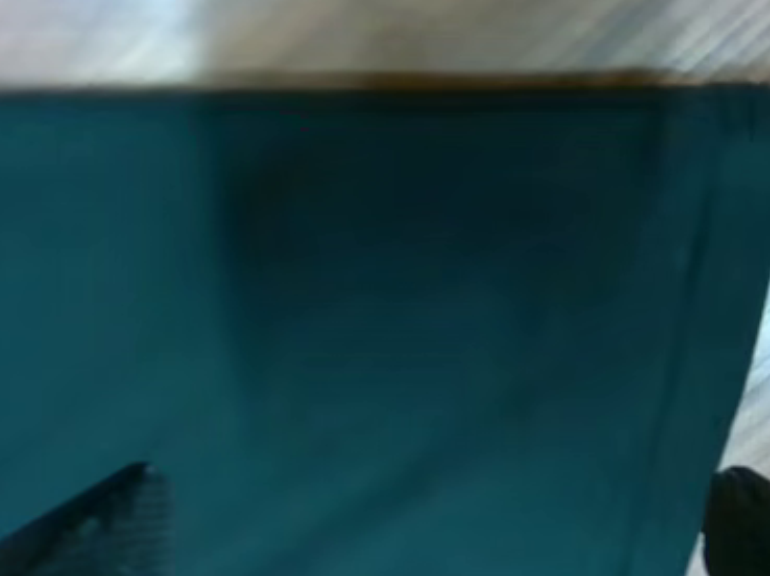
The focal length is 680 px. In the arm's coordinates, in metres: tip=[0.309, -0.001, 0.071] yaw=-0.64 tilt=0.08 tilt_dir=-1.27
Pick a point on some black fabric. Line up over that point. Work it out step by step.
Black fabric: at (380, 305)
Going straight down, the gripper lands at: (417, 248)
Error right in the picture ≈ -0.009 m
Error up in the picture ≈ -0.017 m
Picture right, in the arm's axes = (cos(yaw), sin(yaw)) = (cos(-0.64), sin(-0.64)) = (0.802, -0.597)
Picture up, in the arm's axes = (-sin(yaw), cos(yaw)) = (0.597, 0.802)
Move = error right × picture right + error up × picture up = -0.009 × (0.802, -0.597) + (-0.017) × (0.597, 0.802) = (-0.017, -0.008) m
New position = tip + move = (0.309, -0.001) + (-0.017, -0.008) = (0.292, -0.009) m
Length of the move = √((-0.017)² + (-0.008)²) = 0.019 m
Lined up to begin with (within 0.02 m)? 0.019 < 0.02, so yes
